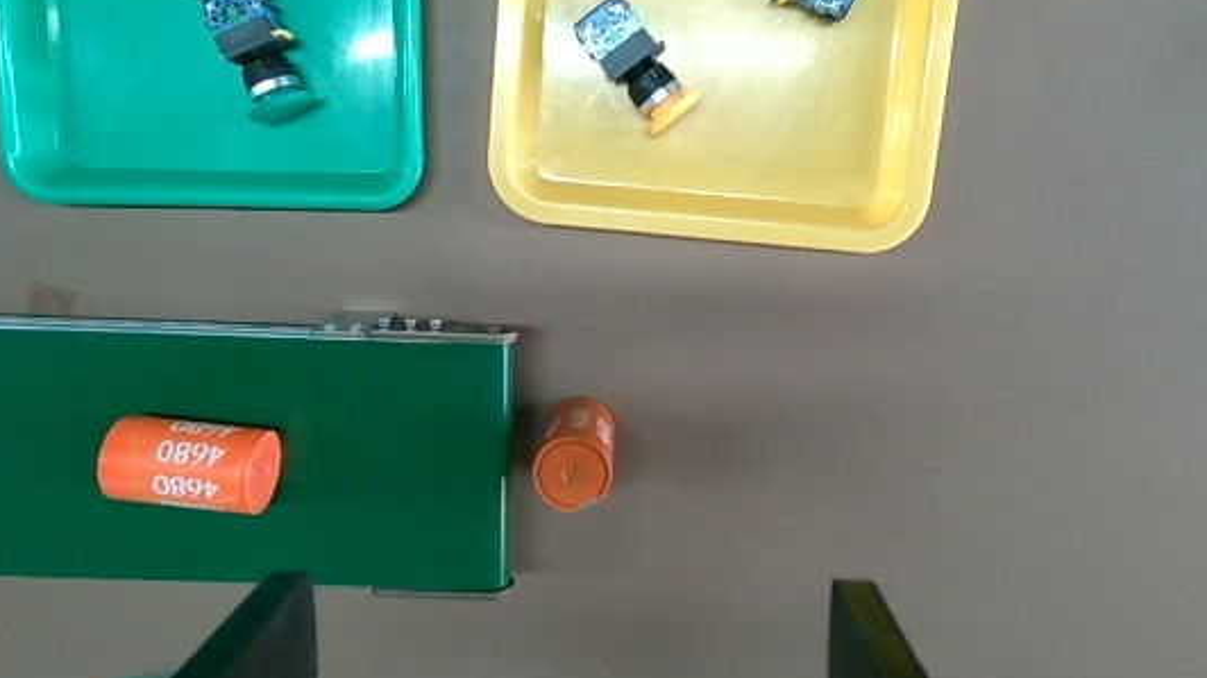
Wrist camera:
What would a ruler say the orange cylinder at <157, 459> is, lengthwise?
95 mm

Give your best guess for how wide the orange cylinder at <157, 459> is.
48 mm

